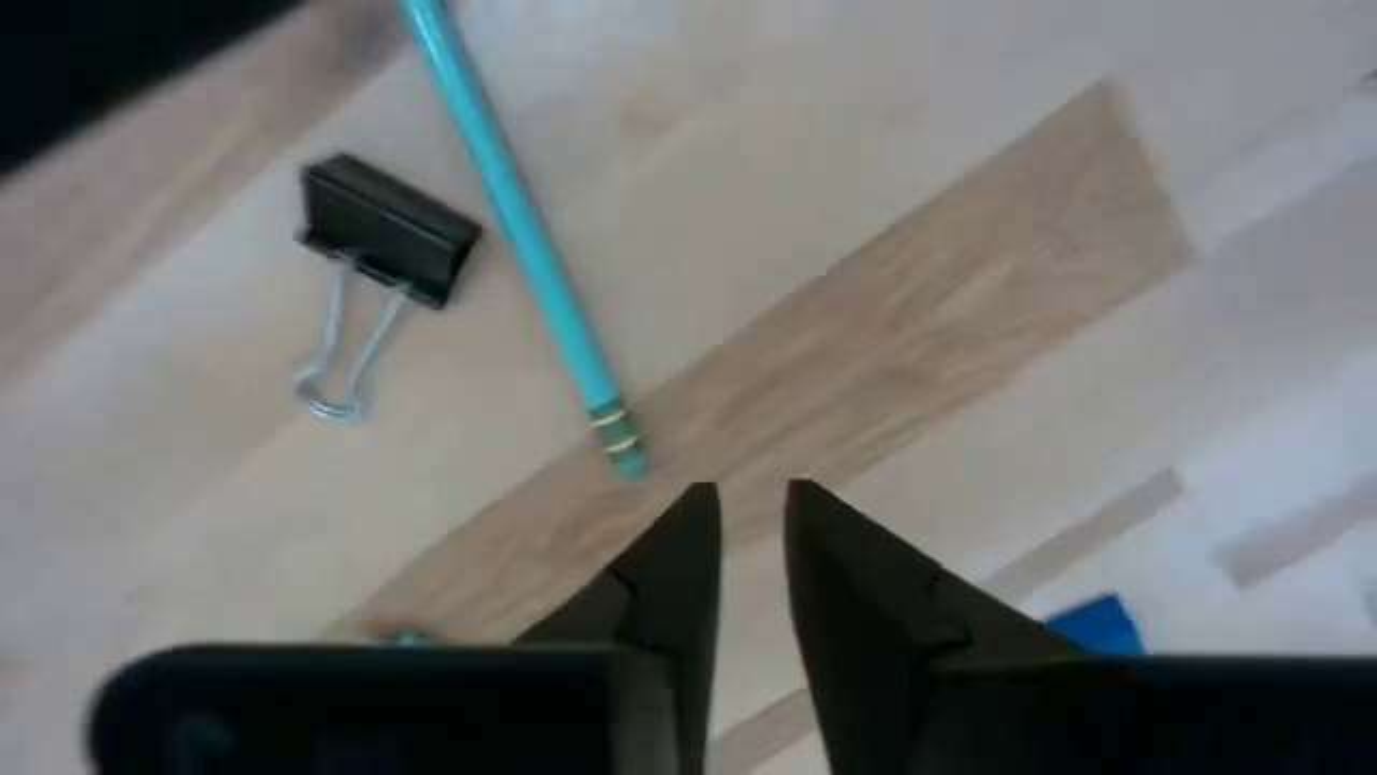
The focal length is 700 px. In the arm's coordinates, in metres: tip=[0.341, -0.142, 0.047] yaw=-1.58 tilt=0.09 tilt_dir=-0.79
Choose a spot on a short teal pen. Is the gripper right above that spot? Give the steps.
Short teal pen: pixel (566, 319)
Going straight down, the gripper lands at: (723, 409)
Error right in the picture ≈ -0.034 m
Error up in the picture ≈ 0.023 m
Picture right, in the arm's axes = (cos(yaw), sin(yaw)) = (cos(-1.58), sin(-1.58)) = (-0.009, -1.000)
Picture up, in the arm's axes = (-sin(yaw), cos(yaw)) = (1.000, -0.009)
Move = error right × picture right + error up × picture up = -0.034 × (-0.009, -1.000) + 0.023 × (1.000, -0.009) = (0.023, 0.034) m
Target = tip + move = (0.341, -0.142) + (0.023, 0.034) = (0.364, -0.108) m
Length of the move = √(0.023² + 0.034²) = 0.041 m
Lined up (within 0.02 m)? 0.041 ≥ 0.02, so no
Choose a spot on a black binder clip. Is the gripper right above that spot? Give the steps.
Black binder clip: pixel (390, 235)
Going straight down, the gripper lands at: (723, 409)
Error right in the picture ≈ -0.069 m
Error up in the picture ≈ 0.041 m
Picture right, in the arm's axes = (cos(yaw), sin(yaw)) = (cos(-1.58), sin(-1.58)) = (-0.009, -1.000)
Picture up, in the arm's axes = (-sin(yaw), cos(yaw)) = (1.000, -0.009)
Move = error right × picture right + error up × picture up = -0.069 × (-0.009, -1.000) + 0.041 × (1.000, -0.009) = (0.042, 0.069) m
Target = tip + move = (0.341, -0.142) + (0.042, 0.069) = (0.383, -0.073) m
Length of the move = √(0.042² + 0.069²) = 0.081 m
Lined up (within 0.02 m)? 0.081 ≥ 0.02, so no
